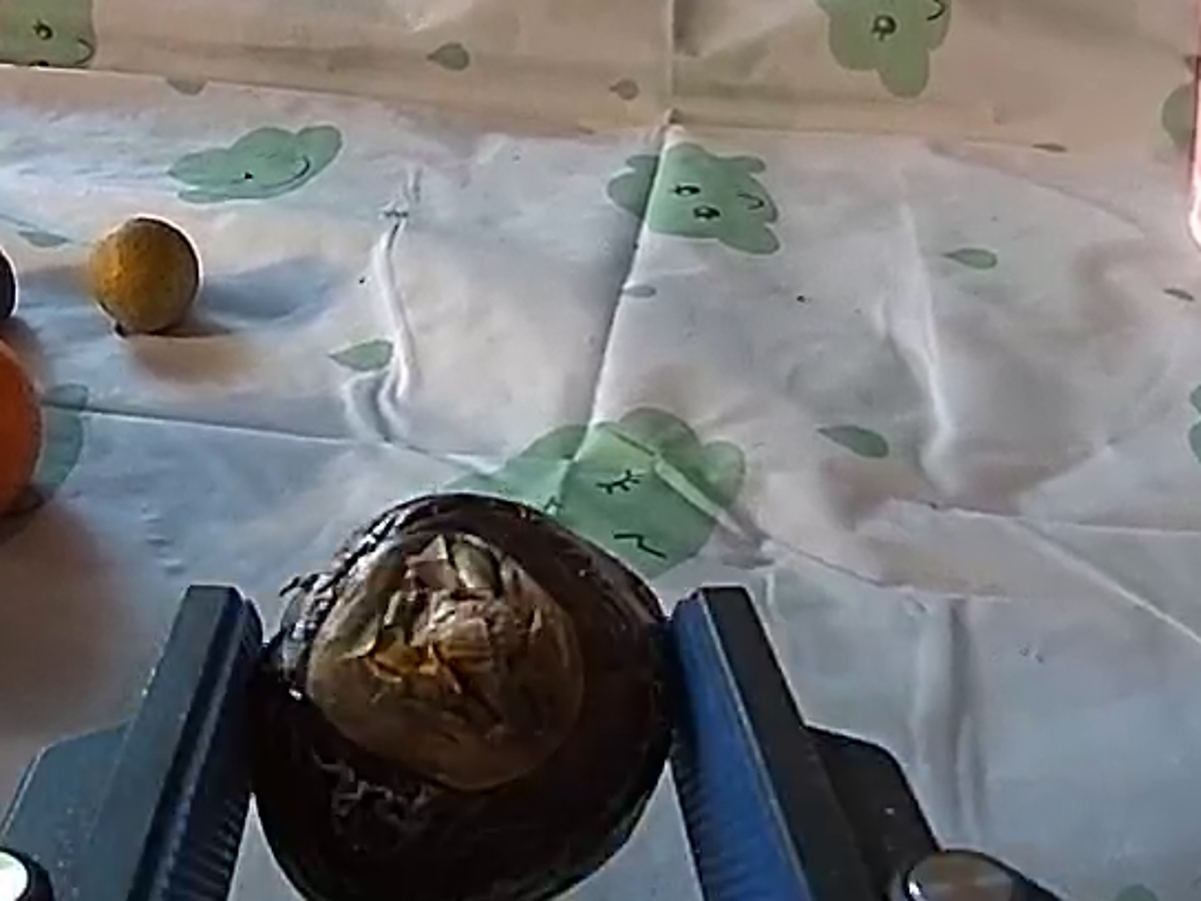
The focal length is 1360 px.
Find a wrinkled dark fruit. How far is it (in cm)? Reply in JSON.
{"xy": [455, 729], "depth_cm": 10.3}
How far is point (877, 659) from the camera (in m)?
0.199
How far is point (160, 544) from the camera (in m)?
0.231
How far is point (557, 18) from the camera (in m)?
0.419
